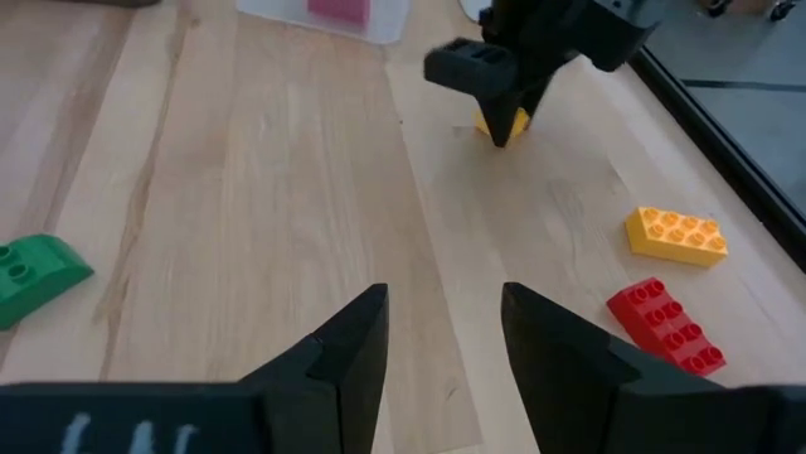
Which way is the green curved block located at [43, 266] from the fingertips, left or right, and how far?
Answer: 7.5 in left
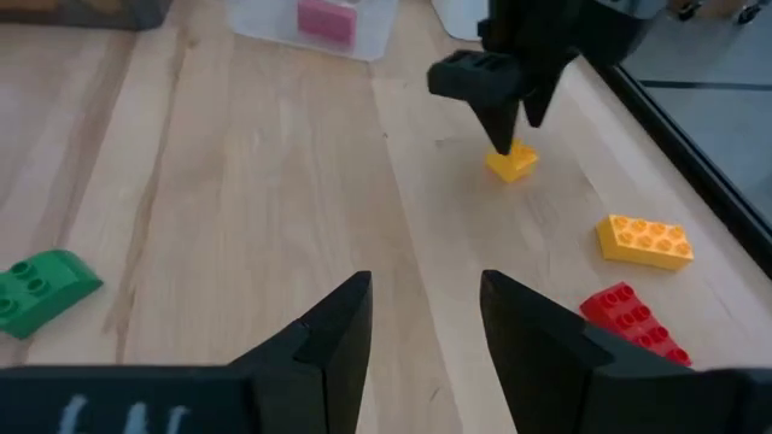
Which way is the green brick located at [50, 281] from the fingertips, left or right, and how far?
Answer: 7.5 in left
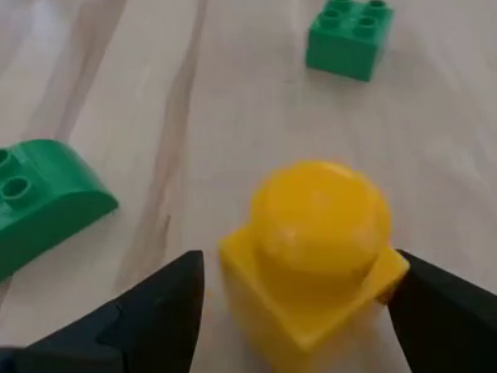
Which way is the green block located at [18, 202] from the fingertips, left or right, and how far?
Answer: 3.0 in left
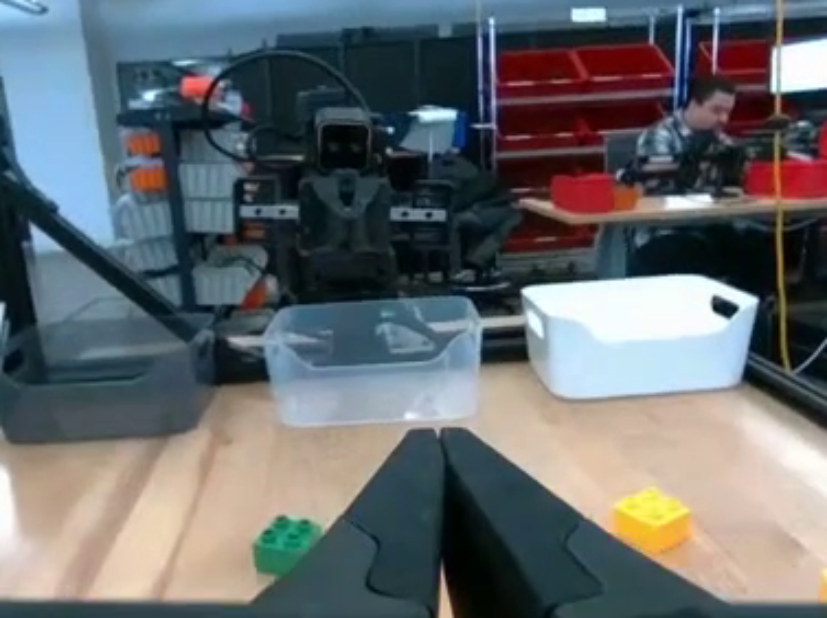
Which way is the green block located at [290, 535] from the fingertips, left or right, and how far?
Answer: 2.1 in left
